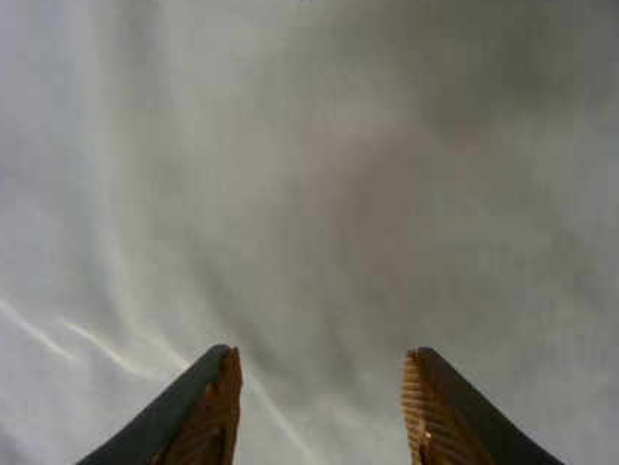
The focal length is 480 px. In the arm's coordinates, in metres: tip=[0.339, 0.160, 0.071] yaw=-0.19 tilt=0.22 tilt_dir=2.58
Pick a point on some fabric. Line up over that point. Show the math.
Fabric: pixel (326, 148)
Spot straight below the gripper: (366, 225)
Error right in the picture: about -0.014 m
Error up in the picture: about 0.026 m
Picture right, in the arm's axes = (cos(yaw), sin(yaw)) = (cos(-0.19), sin(-0.19)) = (0.982, -0.189)
Picture up, in the arm's axes = (-sin(yaw), cos(yaw)) = (0.189, 0.982)
Move = error right * picture right + error up * picture up = -0.014 * (0.982, -0.189) + 0.026 * (0.189, 0.982) = (-0.009, 0.028) m
New position = tip + move = (0.339, 0.160) + (-0.009, 0.028) = (0.330, 0.188) m
Length of the move = sqrt((-0.009)^2 + 0.028^2) = 0.029 m
Lined up already (within 0.02 m)? 0.029 >= 0.02, so no
